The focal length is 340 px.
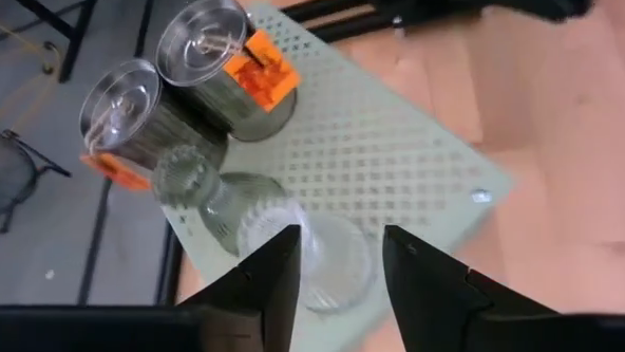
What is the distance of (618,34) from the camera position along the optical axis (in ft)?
1.171

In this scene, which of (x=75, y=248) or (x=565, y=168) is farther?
(x=75, y=248)

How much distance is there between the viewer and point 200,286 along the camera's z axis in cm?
42.5

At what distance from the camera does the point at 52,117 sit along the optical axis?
87.77 inches

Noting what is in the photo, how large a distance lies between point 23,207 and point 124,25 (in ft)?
4.364

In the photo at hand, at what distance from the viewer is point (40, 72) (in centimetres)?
250.1

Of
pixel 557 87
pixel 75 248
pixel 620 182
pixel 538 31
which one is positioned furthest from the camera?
pixel 75 248

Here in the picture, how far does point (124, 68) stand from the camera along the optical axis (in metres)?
0.260

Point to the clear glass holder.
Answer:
[333,263]

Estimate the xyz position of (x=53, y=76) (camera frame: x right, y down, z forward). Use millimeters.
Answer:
(-1852, -710, 2412)

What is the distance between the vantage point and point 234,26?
8.96 inches

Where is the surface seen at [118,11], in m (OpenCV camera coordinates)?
(-1.379, -1.173, 2.415)

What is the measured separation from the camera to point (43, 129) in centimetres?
221.8

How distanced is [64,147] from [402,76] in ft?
7.589

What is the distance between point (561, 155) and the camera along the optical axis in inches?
13.17

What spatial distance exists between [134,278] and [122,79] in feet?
4.999

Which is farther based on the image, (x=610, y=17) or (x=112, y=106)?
(x=610, y=17)

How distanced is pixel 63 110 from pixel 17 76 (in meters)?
0.819
